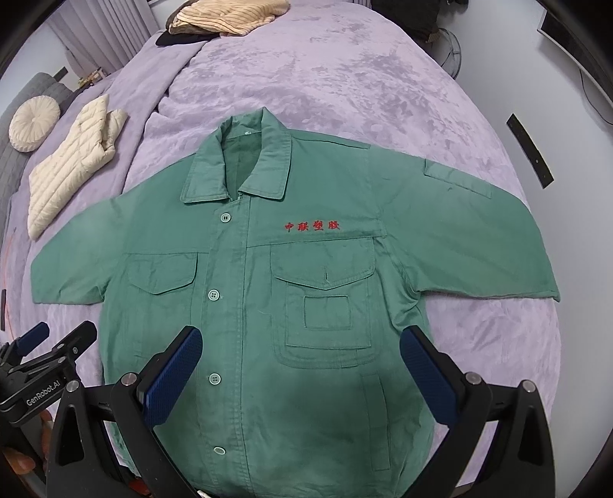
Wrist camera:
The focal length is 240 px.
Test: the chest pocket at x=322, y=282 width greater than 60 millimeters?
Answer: Yep.
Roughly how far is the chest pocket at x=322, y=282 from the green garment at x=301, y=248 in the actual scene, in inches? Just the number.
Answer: 2.1
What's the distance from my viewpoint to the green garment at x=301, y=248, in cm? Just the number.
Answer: 31.0
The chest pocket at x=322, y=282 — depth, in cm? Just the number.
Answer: 30.0
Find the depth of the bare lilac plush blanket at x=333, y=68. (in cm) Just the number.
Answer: 43.1
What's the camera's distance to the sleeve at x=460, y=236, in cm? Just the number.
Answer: 27.5
